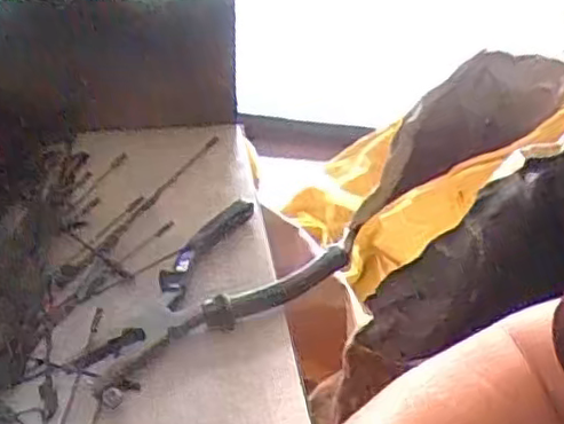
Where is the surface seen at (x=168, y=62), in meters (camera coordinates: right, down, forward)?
(-0.112, -0.148, 0.714)

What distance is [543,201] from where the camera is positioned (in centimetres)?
74.9

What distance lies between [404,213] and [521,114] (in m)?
0.261

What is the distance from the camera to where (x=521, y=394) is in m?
0.302

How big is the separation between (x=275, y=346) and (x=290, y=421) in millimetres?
54

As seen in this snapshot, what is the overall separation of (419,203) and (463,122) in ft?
0.507

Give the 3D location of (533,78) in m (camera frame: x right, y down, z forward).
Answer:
(0.340, -0.180, 0.986)

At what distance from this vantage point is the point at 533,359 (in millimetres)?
306

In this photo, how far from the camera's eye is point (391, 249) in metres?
0.901

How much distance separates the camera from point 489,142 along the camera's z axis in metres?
1.021

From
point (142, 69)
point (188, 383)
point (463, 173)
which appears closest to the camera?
point (188, 383)

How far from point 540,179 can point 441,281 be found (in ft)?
0.700

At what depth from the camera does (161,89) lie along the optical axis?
776mm

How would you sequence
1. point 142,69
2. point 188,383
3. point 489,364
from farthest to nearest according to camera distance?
point 142,69 → point 188,383 → point 489,364

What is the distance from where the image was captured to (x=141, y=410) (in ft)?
1.197

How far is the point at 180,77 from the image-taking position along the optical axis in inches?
28.87

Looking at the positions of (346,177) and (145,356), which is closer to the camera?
(145,356)

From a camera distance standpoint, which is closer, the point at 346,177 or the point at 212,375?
the point at 212,375

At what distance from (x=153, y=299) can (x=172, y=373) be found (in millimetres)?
54

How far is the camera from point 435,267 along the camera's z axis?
62.0 centimetres

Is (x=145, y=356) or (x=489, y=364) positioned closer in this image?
(x=489, y=364)

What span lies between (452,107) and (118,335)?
2.213 ft

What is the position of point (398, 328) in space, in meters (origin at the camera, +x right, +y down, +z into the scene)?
(0.093, 0.093, 0.581)
